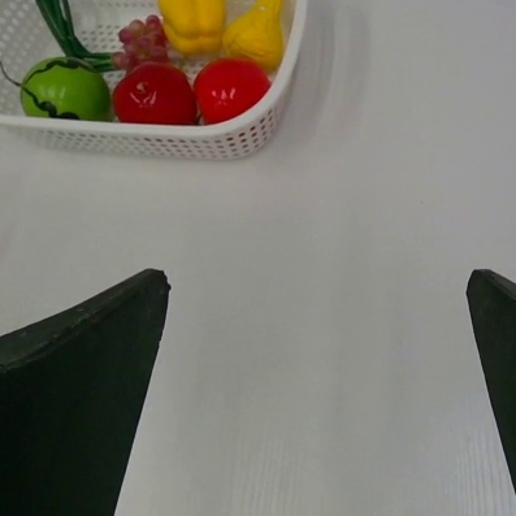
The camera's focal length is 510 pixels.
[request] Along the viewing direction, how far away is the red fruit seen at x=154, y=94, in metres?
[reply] It's 0.463 m away.
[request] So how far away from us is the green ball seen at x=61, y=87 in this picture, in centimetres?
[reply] I'd estimate 48.5 cm.
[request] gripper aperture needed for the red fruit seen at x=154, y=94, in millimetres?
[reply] Close to 72 mm.
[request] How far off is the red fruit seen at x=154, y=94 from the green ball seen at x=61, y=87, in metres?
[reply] approx 0.100 m
